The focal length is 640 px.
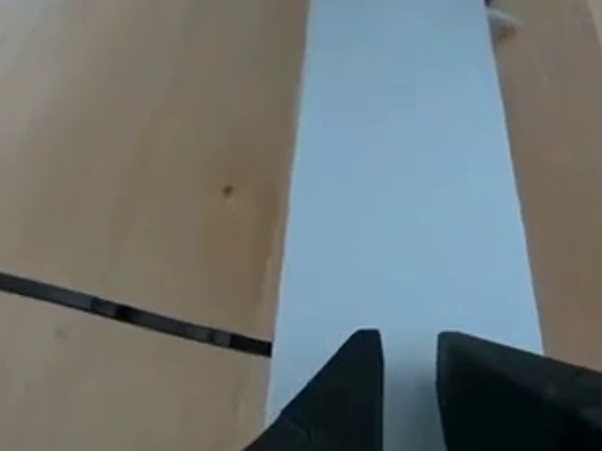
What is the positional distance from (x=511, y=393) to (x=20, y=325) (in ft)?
0.471

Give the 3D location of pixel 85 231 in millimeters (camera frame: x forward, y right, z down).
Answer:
(196, -64, 2)

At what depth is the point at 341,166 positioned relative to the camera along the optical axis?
14.1 centimetres

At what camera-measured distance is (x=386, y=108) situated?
0.150 metres

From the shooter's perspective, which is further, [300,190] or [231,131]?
[231,131]

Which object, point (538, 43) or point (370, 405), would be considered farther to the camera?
point (538, 43)

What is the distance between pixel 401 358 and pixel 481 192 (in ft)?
0.145

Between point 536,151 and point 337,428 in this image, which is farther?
point 536,151

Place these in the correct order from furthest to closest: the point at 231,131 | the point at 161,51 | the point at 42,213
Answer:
the point at 161,51 → the point at 231,131 → the point at 42,213

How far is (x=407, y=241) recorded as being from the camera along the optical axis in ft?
0.418

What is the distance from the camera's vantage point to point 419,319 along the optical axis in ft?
0.378

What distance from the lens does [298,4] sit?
27.9 cm

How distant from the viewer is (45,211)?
0.656 ft

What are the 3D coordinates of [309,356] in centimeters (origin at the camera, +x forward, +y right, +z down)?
(11.3, 0.2, 2.4)

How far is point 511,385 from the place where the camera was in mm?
73

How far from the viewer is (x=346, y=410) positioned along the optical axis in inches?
2.89

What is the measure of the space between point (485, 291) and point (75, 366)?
0.357 ft

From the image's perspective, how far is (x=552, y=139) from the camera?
233mm

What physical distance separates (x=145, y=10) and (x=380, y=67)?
0.478ft

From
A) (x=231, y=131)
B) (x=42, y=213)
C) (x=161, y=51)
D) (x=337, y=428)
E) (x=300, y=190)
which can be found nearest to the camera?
(x=337, y=428)

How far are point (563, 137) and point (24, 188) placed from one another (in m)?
0.189

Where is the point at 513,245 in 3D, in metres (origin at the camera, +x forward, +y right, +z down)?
(0.125, 0.043, 0.004)

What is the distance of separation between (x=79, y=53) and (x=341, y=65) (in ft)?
0.427
